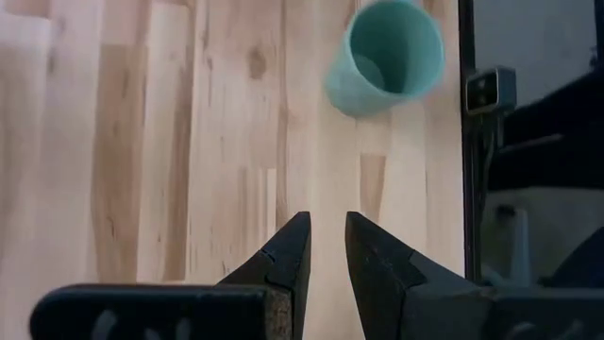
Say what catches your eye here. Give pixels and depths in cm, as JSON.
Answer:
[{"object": "green mug", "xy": [386, 55], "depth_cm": 31.9}]

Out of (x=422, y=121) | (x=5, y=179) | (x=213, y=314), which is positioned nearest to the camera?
(x=213, y=314)

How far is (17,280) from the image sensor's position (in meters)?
0.267

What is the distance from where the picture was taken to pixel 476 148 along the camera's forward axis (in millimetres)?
375

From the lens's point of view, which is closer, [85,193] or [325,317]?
[85,193]

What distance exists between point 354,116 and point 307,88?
6.2 centimetres

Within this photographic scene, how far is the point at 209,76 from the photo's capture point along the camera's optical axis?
0.315 meters

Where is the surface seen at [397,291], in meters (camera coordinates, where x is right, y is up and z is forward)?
(0.019, -0.025, 0.063)

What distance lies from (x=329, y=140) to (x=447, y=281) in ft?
0.932

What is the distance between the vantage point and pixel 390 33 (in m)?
0.288

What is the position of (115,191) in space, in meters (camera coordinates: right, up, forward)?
(-0.180, -0.018, 0.289)

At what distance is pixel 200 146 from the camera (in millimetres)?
308

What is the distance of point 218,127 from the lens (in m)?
0.313

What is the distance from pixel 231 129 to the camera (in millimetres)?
316

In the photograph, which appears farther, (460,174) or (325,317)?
(460,174)

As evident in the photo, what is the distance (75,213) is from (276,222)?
18.7cm

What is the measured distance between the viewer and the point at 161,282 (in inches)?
11.49

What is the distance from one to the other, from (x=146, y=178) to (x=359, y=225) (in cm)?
26.5
